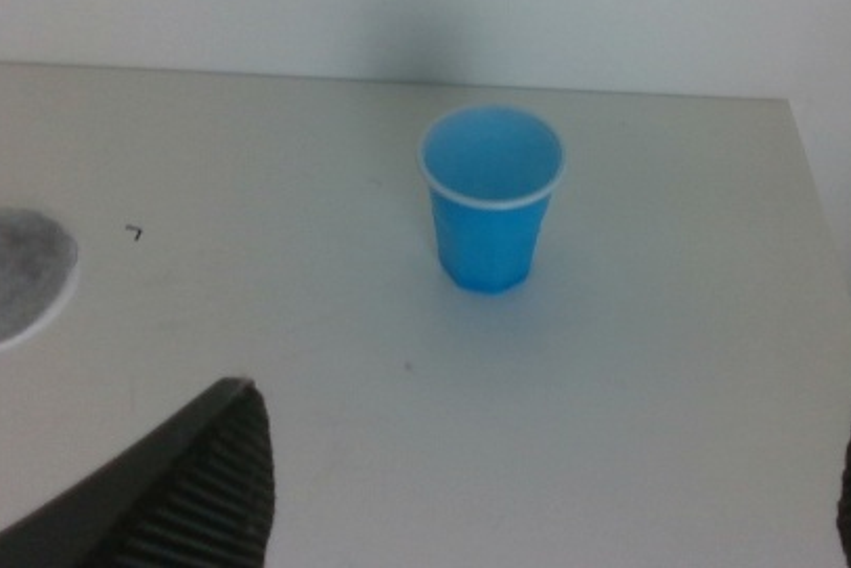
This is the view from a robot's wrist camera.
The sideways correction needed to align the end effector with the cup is 1.9 cm left.
